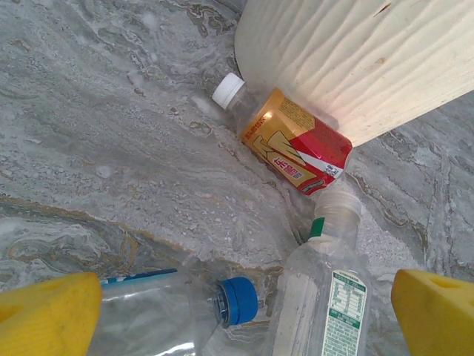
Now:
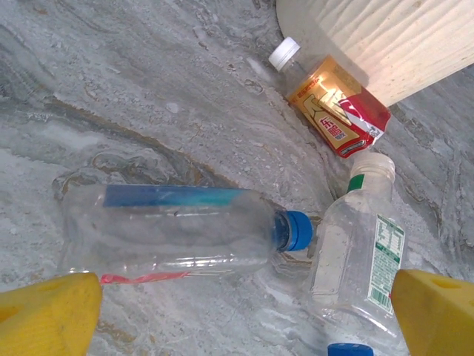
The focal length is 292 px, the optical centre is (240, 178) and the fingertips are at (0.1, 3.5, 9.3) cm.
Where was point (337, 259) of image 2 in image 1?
[289, 328]
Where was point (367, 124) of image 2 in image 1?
[324, 163]
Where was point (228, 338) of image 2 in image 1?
out of view
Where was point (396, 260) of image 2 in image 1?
[355, 326]
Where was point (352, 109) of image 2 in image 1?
[306, 148]
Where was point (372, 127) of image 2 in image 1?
[329, 166]
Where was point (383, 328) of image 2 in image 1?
out of view
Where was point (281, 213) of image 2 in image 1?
[220, 285]
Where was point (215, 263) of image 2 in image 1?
out of view
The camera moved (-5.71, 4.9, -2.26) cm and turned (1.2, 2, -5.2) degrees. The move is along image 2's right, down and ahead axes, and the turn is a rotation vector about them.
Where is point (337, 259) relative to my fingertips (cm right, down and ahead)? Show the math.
Same point in image 1: (289, 328)
Lens distortion: small
Without the rotation = (289, 328) rotated by (-1.2, -2, 5.2) degrees = (265, 339)
Shift in y = 339 - 259 = 80 px
Pixels from centre = 339 - 178 = 161 px
Depth = (focal length * move down - pixels from centre * move ahead) / shift = (292 * 4.9 - 161 * (-2.26)) / 80 = (1430.8 - (-363.86)) / 80 = 1794.66 / 80 = 22.4 cm
Right of the camera = (x - centre x) * depth / focal length = (337 - 240) * 22.4 / 292 = 7.4 cm
Down from the camera = (y - centre y) * depth / focal length = (259 - 178) * 22.4 / 292 = 6.2 cm
From the fingertips = (right, down, depth) - fingertips = (7.4, 6.2, 22.4) - (0.1, 3.5, 9.3) = (7.3, 2.7, 13.1) cm
If I closed now, would that point be between the fingertips? no
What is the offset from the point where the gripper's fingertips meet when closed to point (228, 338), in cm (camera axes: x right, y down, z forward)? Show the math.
Same point in image 1: out of view, so can't triangulate
Depth ~ 20.5 cm
Right of the camera ~ -0.9 cm
Down from the camera ~ 11.4 cm
From the fingertips = (right, down, depth) - fingertips = (-0.9, 11.4, 20.5) - (0.1, 3.5, 9.3) = (-1.0, 7.9, 11.2) cm
If I closed now, would that point be between the fingertips? no
